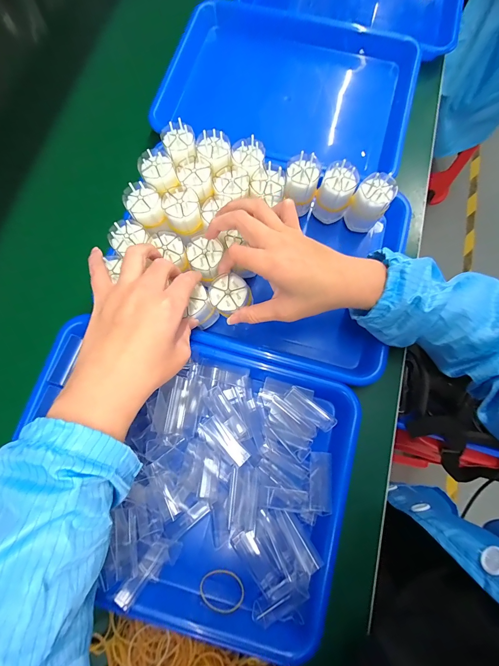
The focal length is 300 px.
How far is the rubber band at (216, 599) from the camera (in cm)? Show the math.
Opposite edges: (199, 592), (244, 592)
True size ≈ 4.4 cm
Apparent size = 244 - 199 = 45 px
Distance = focal length * true size / apparent size = 300 * 4.4 / 45 = 29.3 cm
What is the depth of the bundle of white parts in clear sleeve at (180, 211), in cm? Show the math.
Opposite edges: (175, 189), (194, 235)
True size ≈ 5.4 cm
Apparent size = sqrt((194 - 175)^2 + (235 - 189)^2) = 50 px
Distance = focal length * true size / apparent size = 300 * 5.4 / 50 = 32.4 cm
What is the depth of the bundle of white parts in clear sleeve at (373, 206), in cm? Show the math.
Opposite edges: (387, 174), (352, 231)
True size ≈ 7.9 cm
Apparent size = sqrt((387 - 352)^2 + (231 - 174)^2) = 67 px
Distance = focal length * true size / apparent size = 300 * 7.9 / 67 = 35.4 cm
